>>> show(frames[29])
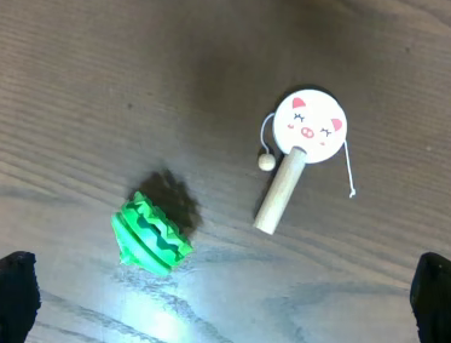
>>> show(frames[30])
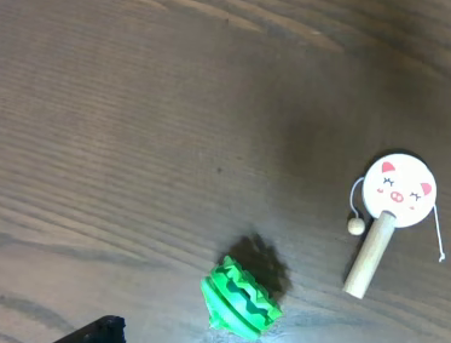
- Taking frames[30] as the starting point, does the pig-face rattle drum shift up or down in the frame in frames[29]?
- Up
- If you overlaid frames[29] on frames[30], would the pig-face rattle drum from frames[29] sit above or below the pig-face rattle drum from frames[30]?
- Above
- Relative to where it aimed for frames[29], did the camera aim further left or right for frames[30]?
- Left
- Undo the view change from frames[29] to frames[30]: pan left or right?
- Right
